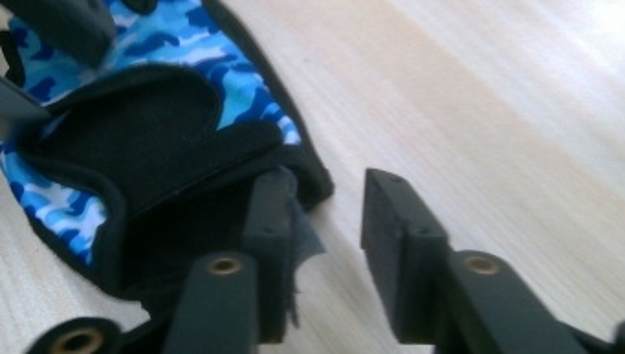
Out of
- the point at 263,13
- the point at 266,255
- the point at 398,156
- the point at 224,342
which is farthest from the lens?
the point at 263,13

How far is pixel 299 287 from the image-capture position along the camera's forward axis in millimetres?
122

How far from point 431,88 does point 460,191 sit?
4.1 cm

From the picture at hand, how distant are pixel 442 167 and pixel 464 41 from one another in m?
0.058

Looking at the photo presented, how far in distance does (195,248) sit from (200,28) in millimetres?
78

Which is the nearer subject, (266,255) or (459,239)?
(266,255)

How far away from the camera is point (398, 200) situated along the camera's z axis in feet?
0.275

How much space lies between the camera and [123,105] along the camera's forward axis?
125 millimetres

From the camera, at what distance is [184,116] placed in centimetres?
12.3

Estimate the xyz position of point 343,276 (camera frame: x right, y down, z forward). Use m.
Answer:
(0.009, 0.030, 0.123)

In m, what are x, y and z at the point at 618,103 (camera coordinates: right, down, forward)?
(0.111, -0.027, 0.150)

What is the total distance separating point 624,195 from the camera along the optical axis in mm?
135

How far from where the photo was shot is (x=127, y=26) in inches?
5.21

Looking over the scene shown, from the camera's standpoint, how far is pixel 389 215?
0.273ft

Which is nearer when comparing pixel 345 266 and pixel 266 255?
pixel 266 255

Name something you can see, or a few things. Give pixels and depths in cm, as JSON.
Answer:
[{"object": "glove", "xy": [169, 44], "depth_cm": 13.0}]

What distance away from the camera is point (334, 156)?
0.457ft

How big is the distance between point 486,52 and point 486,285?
12.1 centimetres
